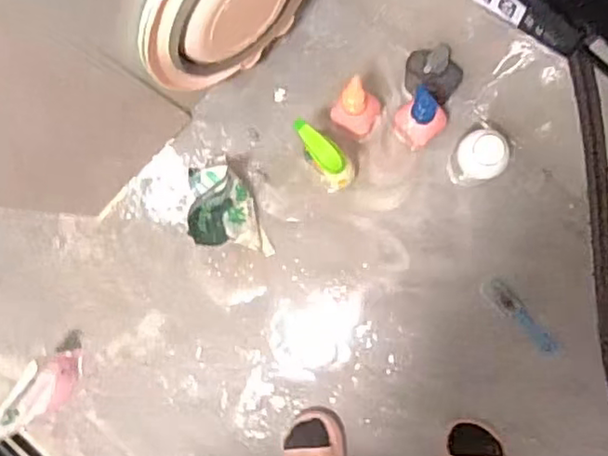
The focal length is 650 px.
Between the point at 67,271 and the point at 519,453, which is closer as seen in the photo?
the point at 519,453

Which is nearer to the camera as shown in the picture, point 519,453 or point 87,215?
point 519,453

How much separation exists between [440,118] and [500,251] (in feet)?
0.817

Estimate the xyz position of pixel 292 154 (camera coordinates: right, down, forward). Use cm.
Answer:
(-2.0, -12.5, 110.9)

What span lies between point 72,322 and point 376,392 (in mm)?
547

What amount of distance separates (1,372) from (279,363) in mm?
506

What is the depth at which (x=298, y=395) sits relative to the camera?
1.105 m

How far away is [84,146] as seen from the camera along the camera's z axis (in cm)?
109.7

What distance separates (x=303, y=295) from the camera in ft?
3.646

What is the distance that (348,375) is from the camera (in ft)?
3.594

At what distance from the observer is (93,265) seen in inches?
45.45

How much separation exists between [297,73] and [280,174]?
180 millimetres

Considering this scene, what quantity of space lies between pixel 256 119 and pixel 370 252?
301 mm

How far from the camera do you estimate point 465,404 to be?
1.070 metres

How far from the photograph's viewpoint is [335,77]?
3.691ft

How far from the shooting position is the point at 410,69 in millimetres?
979

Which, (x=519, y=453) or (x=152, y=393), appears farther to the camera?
(x=152, y=393)

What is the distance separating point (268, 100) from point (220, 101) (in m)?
0.082

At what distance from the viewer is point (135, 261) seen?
1.141 meters

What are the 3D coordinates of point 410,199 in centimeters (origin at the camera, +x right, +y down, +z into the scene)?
(18.1, -4.8, 109.9)

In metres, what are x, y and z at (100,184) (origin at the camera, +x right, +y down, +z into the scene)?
(-0.357, -0.076, 1.136)
